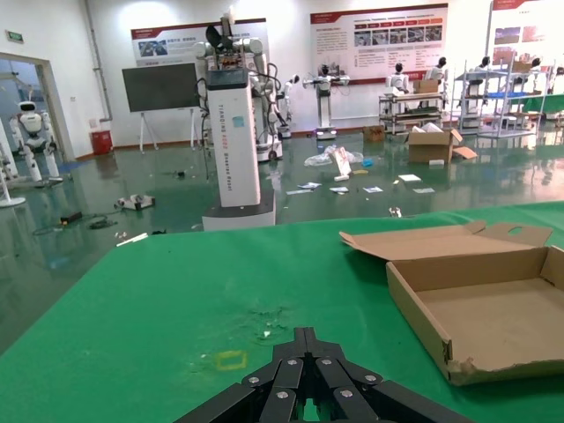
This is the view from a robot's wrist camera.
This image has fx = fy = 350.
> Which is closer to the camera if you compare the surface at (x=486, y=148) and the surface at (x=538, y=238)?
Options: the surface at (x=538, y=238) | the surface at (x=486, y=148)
the surface at (x=538, y=238)
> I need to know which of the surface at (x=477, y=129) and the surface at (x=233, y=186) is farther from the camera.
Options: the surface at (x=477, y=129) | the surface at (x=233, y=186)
the surface at (x=477, y=129)
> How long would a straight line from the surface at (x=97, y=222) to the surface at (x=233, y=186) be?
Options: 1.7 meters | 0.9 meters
1.7 meters
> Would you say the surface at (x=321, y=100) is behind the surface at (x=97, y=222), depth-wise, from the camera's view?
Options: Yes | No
Yes
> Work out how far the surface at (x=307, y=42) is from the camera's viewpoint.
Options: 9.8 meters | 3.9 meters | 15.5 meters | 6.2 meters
6.2 meters
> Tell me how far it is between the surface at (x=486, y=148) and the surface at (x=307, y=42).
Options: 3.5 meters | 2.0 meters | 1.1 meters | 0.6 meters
3.5 meters
